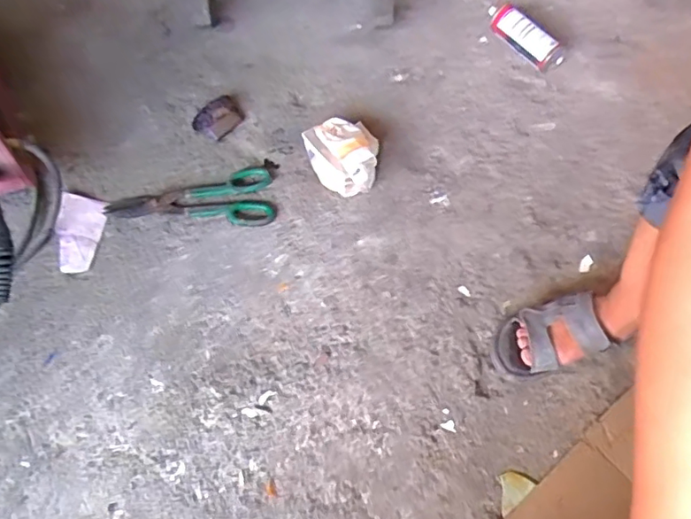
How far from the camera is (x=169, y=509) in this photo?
0.779m

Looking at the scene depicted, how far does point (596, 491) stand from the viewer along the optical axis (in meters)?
0.794

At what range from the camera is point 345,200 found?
39.84 inches

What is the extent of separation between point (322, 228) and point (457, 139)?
0.335 m

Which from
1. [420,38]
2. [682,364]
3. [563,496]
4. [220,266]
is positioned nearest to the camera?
[682,364]

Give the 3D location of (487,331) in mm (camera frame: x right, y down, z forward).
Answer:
(230, 117, 915)

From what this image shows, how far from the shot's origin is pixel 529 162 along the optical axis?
1.088m

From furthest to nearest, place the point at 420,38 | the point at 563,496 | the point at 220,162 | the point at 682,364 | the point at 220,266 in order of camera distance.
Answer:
the point at 420,38, the point at 220,162, the point at 220,266, the point at 563,496, the point at 682,364

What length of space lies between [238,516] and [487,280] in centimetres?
53.1

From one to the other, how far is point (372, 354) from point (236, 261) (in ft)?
0.925

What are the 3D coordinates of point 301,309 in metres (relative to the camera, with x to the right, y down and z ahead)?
(-0.072, 0.082, 0.926)

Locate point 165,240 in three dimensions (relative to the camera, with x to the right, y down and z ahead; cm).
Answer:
(-31.4, -3.3, 98.3)

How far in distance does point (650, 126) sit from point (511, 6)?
38.6cm

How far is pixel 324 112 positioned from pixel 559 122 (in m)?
0.479

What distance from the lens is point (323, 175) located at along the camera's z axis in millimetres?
1027

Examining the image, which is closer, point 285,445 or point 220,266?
point 285,445

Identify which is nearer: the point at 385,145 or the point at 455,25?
the point at 385,145

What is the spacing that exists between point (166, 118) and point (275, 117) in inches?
8.25

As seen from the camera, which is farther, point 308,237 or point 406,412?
point 308,237

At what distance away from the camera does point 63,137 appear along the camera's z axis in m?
1.056

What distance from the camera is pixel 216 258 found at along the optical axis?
0.971 meters

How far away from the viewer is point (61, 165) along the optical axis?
3.448 feet

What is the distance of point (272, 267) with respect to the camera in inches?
37.94
